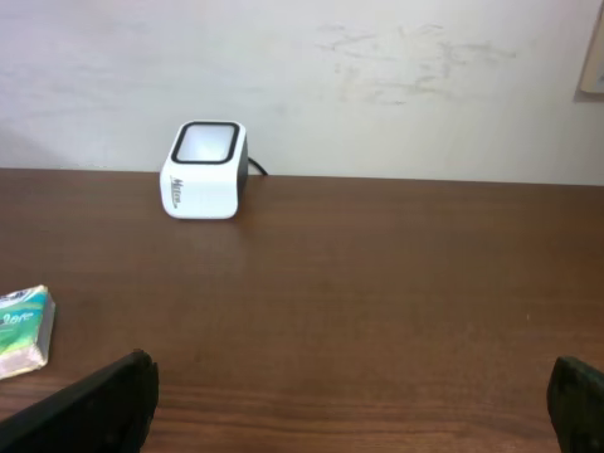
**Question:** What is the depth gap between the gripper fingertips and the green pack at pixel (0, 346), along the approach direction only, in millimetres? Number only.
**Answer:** 147

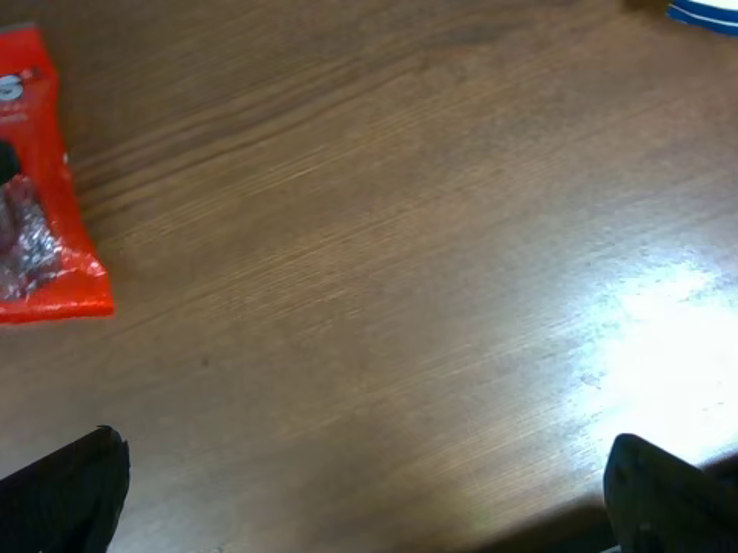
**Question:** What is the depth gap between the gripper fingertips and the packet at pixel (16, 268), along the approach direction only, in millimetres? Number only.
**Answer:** 186

